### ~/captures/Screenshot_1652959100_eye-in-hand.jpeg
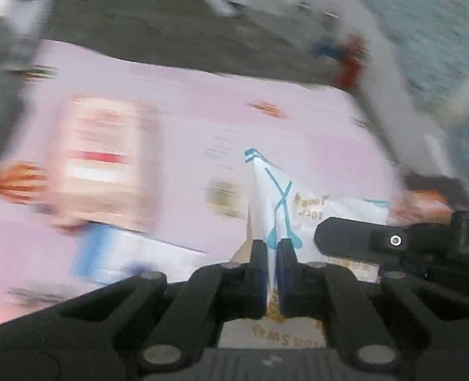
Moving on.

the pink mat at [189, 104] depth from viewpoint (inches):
22.0
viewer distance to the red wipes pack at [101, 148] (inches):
15.8
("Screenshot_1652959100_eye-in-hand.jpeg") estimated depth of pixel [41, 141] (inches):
16.8
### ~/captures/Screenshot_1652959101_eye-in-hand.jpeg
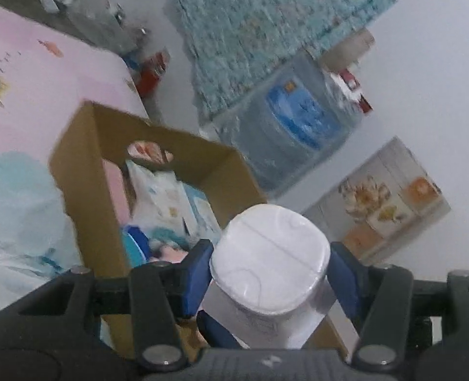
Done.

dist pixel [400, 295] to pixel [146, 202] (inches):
17.4
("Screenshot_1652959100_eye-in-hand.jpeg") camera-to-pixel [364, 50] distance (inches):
60.0
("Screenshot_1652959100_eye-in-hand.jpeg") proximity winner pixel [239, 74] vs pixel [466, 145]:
pixel [466, 145]
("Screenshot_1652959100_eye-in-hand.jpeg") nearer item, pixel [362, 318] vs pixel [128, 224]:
pixel [362, 318]
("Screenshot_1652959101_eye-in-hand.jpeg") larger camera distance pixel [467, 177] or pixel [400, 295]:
pixel [467, 177]
